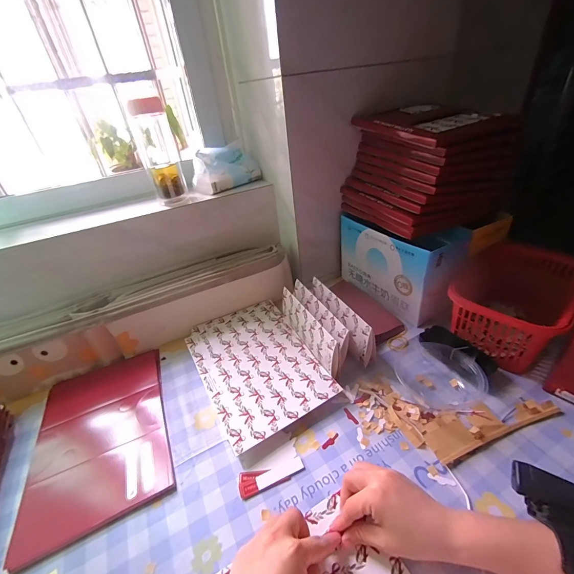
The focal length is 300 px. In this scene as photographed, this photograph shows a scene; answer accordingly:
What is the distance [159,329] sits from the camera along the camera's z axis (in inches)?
22.96

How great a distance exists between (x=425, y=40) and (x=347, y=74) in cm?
33.0

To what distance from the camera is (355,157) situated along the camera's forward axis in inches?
23.51

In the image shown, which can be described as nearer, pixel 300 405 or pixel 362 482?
pixel 362 482

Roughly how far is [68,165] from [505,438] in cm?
111.4

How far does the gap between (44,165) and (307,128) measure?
2.383 feet

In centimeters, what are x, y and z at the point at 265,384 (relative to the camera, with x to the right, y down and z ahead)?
(-3.4, 15.2, 46.9)

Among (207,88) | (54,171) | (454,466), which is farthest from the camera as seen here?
(54,171)

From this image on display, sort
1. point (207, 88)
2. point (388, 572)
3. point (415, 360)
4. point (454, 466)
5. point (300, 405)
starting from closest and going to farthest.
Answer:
point (388, 572) < point (454, 466) < point (300, 405) < point (415, 360) < point (207, 88)

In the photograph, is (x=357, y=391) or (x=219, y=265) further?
(x=219, y=265)

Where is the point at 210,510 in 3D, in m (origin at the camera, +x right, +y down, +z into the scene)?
(-0.090, 0.263, 0.353)

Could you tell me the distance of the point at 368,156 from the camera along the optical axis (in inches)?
22.52

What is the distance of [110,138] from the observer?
71.2 cm

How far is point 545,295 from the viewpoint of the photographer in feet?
1.812

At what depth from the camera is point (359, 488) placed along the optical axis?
0.316m

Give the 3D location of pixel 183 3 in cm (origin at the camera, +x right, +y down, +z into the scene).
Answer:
(-18.9, -51.8, 54.5)

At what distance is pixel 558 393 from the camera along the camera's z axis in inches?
16.14

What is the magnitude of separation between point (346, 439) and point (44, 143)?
98.0 cm

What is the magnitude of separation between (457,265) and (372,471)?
0.370m

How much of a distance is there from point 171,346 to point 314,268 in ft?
1.108

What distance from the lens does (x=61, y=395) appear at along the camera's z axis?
52.5 cm

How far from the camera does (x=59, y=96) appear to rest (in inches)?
29.19

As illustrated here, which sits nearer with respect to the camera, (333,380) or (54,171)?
(333,380)
